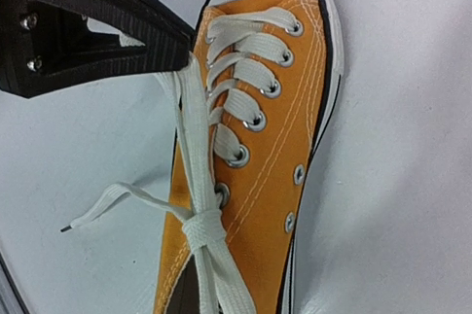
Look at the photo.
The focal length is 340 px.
**Question:** Tell me how wide the knot near (203, 228) is. (Unit: inches)
**Answer:** 0.5 inches

**Question:** Which sits in front relative to the camera, the shoe near (267, 60) or the knot near (203, 228)?
**Answer:** The knot

**Question:** Not the pixel distance, the real one: how far is the shoe near (267, 60) from the knot near (203, 228)? (Unit: inches)
**Answer:** 3.1 inches

